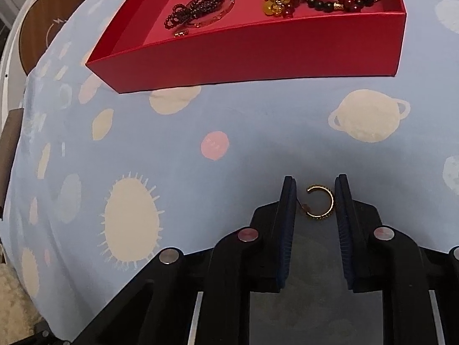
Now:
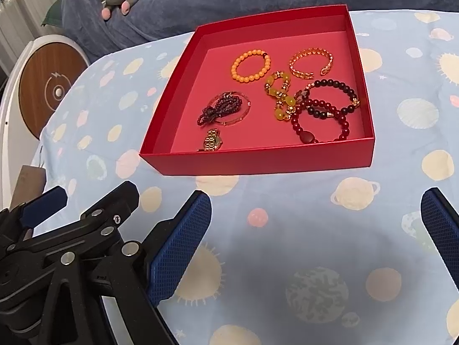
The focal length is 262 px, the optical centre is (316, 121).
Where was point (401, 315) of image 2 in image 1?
hidden
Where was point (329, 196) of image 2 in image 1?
[327, 116]
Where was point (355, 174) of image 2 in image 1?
[372, 85]
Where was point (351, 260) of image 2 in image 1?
hidden
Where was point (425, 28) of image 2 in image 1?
out of view
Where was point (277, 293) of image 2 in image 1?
hidden
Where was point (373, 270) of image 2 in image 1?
hidden
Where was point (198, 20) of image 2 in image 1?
out of view
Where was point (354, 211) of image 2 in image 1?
[367, 143]
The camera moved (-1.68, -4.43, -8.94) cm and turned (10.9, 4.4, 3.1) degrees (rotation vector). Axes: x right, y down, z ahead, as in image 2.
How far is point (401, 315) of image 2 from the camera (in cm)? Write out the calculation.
Same point in image 1: hidden, so can't triangulate
Estimated depth ≈ 16.0 cm
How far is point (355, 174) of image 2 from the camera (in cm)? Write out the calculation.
Same point in image 1: (372, 85)
Lens distortion: small
Corrected for the turn = (372, 85) rotated by (-10.9, -4.4, -3.1) degrees = (350, 133)
Parallax in y = 133 - 174 = -41 px
Pixels from centre = 133 - 121 = 12 px
Depth = (focal length × move down - pixels from centre × move ahead) / parallax = (262 × (-4.43) - 12 × (-8.94)) / (-41) = (-1160.66 - (-107.28)) / (-41) = -1053.38 / (-41) = 25.7 cm
